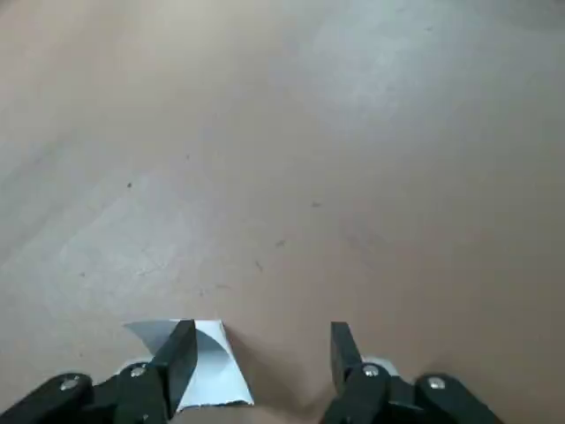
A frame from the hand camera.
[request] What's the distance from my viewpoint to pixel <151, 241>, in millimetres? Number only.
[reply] 257
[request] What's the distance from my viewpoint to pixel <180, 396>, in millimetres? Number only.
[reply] 125
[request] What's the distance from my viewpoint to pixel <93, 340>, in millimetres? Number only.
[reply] 232
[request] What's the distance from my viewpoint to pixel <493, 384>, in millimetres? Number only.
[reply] 162
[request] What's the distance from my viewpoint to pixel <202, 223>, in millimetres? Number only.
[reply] 251
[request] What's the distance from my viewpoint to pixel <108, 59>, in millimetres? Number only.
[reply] 391
